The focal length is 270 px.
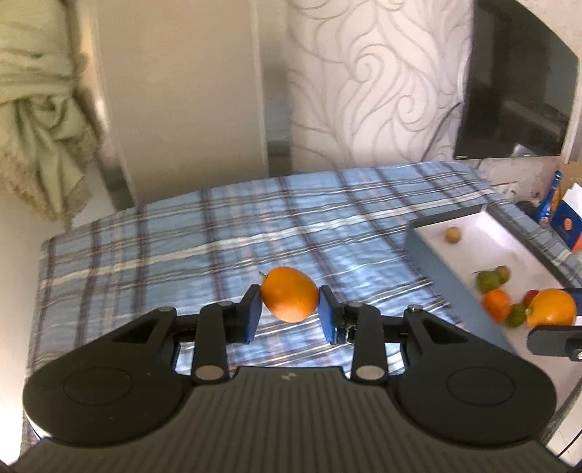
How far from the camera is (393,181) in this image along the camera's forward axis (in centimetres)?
48.0

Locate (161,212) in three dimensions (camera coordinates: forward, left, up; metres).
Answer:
(0.382, 0.197, 0.025)

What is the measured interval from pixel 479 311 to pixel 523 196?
127.4 centimetres

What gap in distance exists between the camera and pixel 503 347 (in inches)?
7.04

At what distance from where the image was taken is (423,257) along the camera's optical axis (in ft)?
0.99

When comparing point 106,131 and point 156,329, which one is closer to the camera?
point 156,329

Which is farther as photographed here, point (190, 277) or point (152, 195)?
point (152, 195)

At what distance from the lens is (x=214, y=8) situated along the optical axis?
0.34m

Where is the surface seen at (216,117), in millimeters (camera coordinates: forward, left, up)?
(459, 136, 204)

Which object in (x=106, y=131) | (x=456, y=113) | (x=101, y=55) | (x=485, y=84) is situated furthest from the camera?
(x=456, y=113)

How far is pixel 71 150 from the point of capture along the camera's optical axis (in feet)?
1.15

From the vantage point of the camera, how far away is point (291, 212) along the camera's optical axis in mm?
412

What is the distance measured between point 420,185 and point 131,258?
1.680 ft

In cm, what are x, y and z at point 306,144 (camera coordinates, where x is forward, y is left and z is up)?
(59.5, -3.6, 19.0)

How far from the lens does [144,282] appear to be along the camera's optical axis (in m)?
0.31

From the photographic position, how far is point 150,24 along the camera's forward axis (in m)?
0.32

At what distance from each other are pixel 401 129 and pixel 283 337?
0.60 meters

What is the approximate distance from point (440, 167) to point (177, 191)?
0.56m

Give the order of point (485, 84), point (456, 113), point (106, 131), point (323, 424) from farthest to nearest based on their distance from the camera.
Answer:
point (456, 113) → point (485, 84) → point (106, 131) → point (323, 424)

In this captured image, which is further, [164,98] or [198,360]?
[164,98]

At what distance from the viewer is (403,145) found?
0.66 m

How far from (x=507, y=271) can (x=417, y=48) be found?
54.5 centimetres

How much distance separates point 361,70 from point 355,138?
16.7 cm
